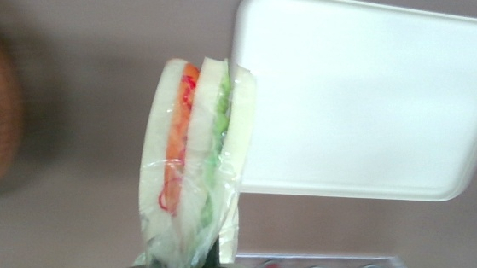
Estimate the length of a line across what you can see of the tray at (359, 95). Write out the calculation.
Real size ≈ 27.3 cm
Edges: (362, 197), (371, 3)
Size in pixels = √((371 − 362)² + (197 − 3)²) = 194 px
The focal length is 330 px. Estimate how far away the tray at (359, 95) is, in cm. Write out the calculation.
Distance from the camera = focal length × real size / size in pixels = 330 × 27.3 / 194 = 46.4 cm
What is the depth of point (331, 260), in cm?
54.5
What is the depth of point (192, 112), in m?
0.156
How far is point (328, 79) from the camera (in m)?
0.428
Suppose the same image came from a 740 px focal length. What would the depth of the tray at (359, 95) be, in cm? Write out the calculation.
Distance from the camera = focal length × real size / size in pixels = 740 × 27.3 / 194 = 104.1 cm
